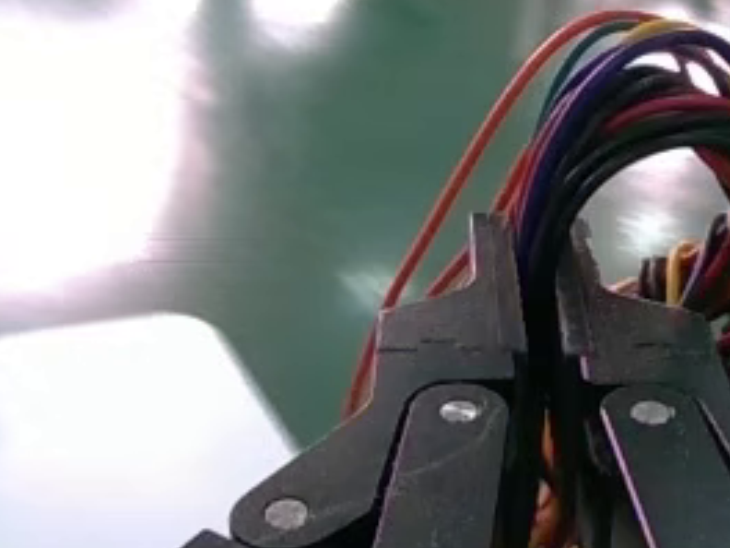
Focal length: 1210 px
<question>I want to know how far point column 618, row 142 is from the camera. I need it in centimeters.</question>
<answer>approximately 14.8 centimeters</answer>
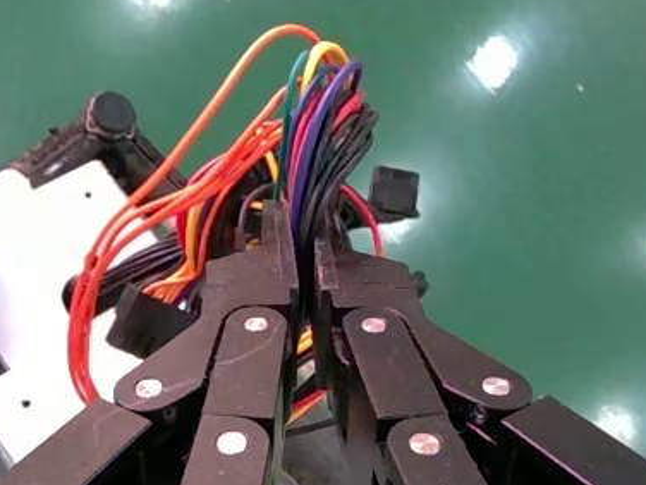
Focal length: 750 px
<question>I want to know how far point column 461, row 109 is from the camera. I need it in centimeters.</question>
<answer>approximately 203.0 centimeters</answer>
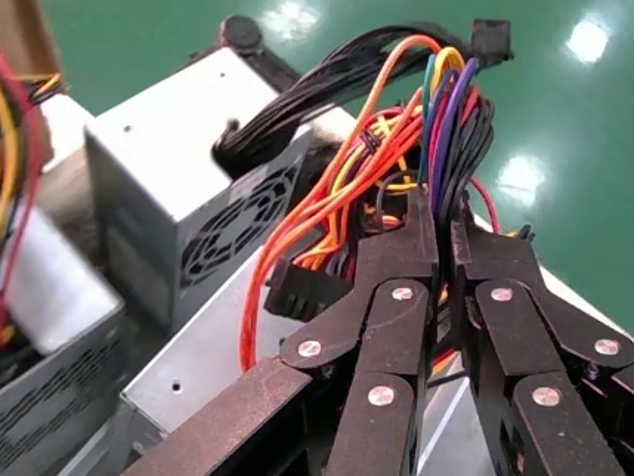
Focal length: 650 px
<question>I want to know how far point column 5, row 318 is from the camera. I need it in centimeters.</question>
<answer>approximately 26.3 centimeters</answer>
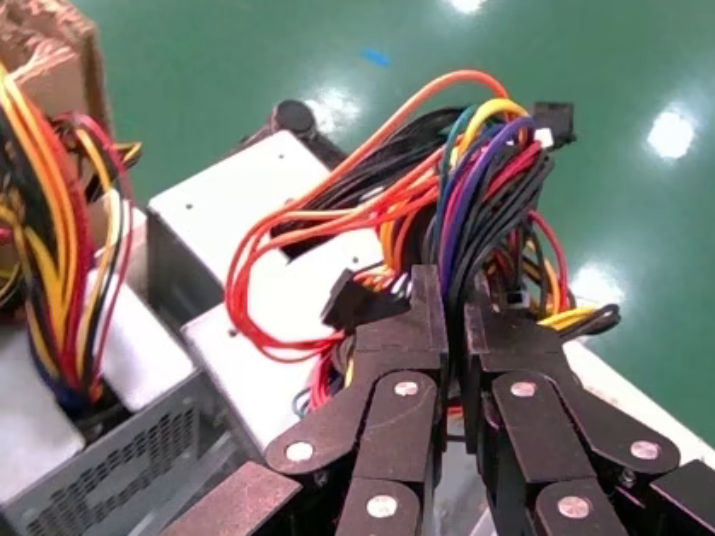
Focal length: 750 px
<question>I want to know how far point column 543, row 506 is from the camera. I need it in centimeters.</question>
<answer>approximately 8.8 centimeters</answer>
